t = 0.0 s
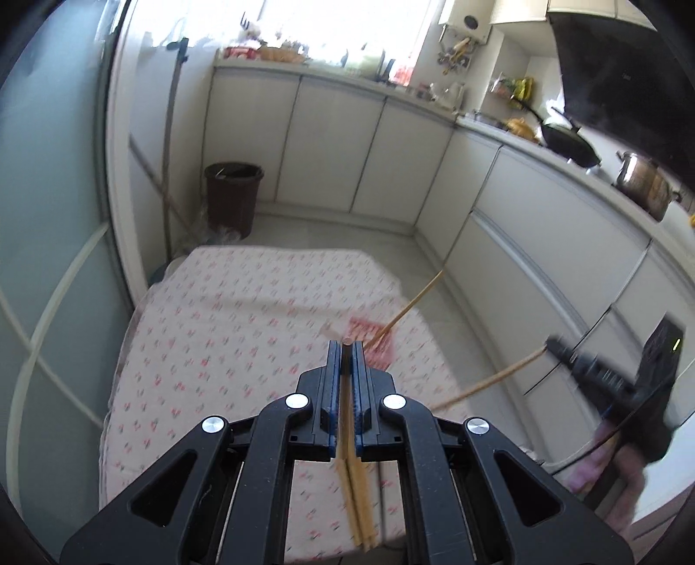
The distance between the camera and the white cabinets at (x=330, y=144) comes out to 1152 millimetres.
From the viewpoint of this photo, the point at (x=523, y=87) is 1064 millimetres away.
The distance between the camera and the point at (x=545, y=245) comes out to 702 millimetres.
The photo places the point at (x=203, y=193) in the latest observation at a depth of 1130 millimetres.
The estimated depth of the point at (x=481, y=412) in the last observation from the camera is 748 millimetres.
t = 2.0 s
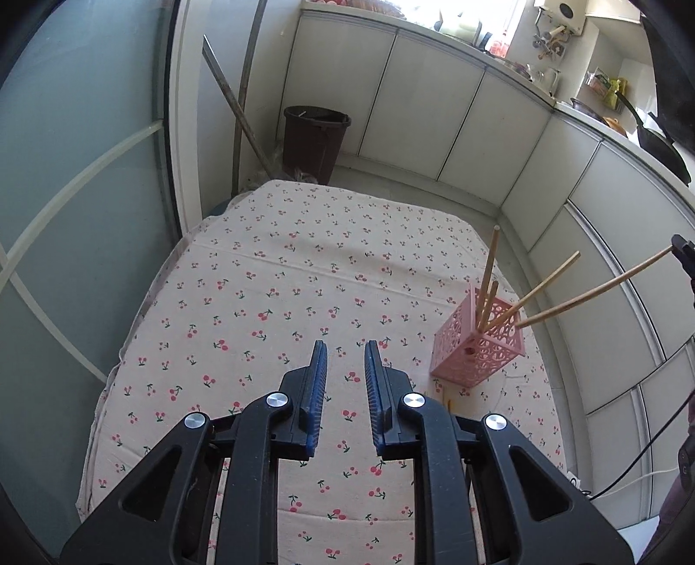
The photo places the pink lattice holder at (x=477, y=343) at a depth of 255 millimetres.
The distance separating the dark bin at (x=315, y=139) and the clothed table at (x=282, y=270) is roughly 685 millimetres.
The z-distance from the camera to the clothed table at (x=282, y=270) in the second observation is 372 millimetres.
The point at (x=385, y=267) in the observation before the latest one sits 1269 millimetres from the camera.
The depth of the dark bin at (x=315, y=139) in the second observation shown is 850 millimetres.
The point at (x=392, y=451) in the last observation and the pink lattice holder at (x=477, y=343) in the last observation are 228 millimetres apart.
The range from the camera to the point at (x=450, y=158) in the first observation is 1218 millimetres.
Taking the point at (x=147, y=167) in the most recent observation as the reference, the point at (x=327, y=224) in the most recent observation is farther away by 203 millimetres.
